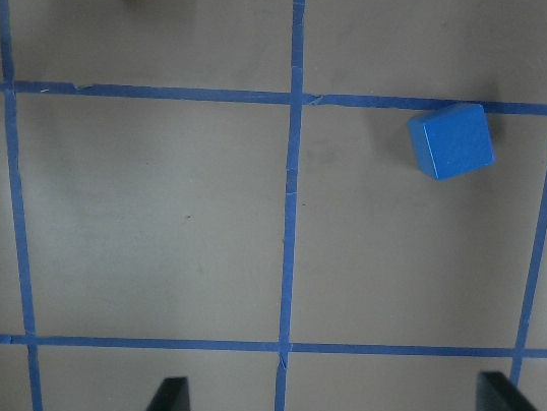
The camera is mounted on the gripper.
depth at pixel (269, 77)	0.41 m
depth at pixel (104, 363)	0.48 m
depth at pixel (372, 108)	0.41 m
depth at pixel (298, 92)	0.41 m
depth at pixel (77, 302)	0.46 m
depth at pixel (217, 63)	0.41 m
